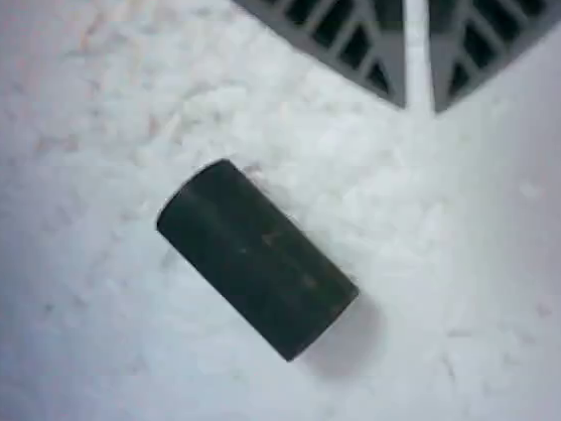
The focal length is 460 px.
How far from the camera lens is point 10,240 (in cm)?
15.2

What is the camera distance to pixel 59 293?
15.6 cm

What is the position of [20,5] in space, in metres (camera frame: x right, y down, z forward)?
(-0.088, -0.070, 0.151)

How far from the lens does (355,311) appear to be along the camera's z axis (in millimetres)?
180

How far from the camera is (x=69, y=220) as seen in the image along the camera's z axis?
0.512 feet

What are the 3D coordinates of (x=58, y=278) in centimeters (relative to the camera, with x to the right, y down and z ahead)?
(-7.5, 2.3, 15.6)

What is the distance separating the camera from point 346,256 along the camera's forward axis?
0.179 m

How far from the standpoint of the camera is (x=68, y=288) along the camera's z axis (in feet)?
0.513

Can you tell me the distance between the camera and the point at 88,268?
15.8 cm

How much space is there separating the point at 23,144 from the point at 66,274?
0.046 meters

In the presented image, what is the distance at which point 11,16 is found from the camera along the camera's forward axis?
0.494 feet

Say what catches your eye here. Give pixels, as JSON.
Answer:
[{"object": "black sleeve", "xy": [256, 258]}, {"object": "white paper", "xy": [77, 361]}]
